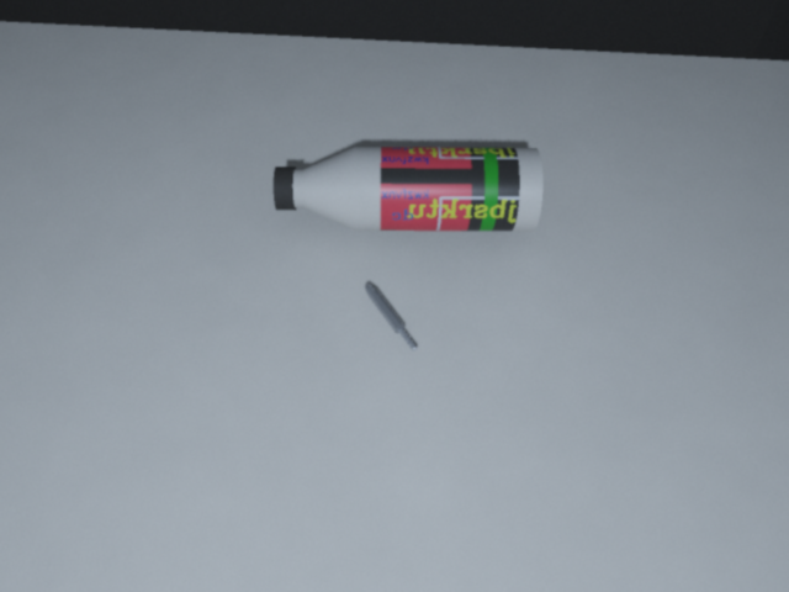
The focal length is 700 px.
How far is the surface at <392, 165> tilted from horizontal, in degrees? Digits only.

16

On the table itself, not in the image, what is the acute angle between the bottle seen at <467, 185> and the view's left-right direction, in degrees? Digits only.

1

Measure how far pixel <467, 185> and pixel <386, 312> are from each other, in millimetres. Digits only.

99

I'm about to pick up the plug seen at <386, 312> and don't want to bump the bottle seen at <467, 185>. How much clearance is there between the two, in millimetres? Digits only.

41

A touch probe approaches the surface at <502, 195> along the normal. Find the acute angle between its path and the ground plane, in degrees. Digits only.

34

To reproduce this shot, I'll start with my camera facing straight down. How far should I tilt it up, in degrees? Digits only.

40

